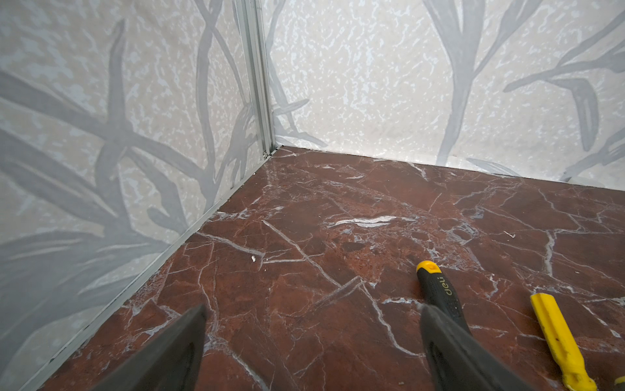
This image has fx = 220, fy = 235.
Query: From the wrist cam's point of view, where is the yellow-handled flathead at (x=563, y=346) relative to the gripper's aim, horizontally and vertically?
Result: Correction is 19.6 centimeters right and 8.7 centimeters down.
Query: How far am I from the black-yellow handle at (x=441, y=296), measured at the fingertips?
Result: The fingertips are 15.7 centimeters from the black-yellow handle at (x=441, y=296).
Query: How far should the end effector advance along its axis to be level with the yellow-handled flathead at (x=563, y=346)?
Result: Estimated 3.8 centimeters.
